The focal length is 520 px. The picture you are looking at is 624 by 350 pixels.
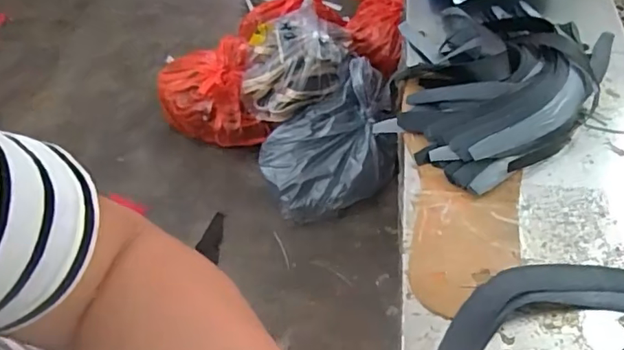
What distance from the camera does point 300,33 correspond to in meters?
1.244

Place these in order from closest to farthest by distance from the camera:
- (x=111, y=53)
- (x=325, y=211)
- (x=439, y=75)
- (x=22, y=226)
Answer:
1. (x=22, y=226)
2. (x=439, y=75)
3. (x=325, y=211)
4. (x=111, y=53)

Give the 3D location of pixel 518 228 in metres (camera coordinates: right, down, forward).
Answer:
(0.158, 0.041, 0.389)

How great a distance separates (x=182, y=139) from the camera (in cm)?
145.3

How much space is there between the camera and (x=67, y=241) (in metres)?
0.252

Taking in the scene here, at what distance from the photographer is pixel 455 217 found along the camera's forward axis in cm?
39.8

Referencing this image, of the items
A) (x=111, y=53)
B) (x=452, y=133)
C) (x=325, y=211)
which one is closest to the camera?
(x=452, y=133)

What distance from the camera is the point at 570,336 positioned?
13.35 inches

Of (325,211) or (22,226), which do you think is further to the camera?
(325,211)

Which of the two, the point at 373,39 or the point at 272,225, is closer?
the point at 272,225

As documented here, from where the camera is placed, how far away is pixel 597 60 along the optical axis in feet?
1.636

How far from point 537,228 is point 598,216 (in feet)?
0.169

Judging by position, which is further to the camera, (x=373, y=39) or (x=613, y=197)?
(x=373, y=39)

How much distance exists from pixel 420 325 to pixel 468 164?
13.7 centimetres

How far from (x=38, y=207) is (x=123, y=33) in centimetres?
164.6

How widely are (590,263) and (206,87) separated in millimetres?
1066

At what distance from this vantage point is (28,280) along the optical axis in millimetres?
239

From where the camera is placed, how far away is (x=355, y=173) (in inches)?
47.86

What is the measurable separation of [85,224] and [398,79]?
32.4cm

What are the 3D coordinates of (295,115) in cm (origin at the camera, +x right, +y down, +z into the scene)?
(-3.8, -14.3, 124.4)

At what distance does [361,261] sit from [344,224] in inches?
3.88

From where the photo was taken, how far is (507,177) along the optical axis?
16.22 inches

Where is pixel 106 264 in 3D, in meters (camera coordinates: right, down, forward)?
(-0.099, 0.043, 0.268)
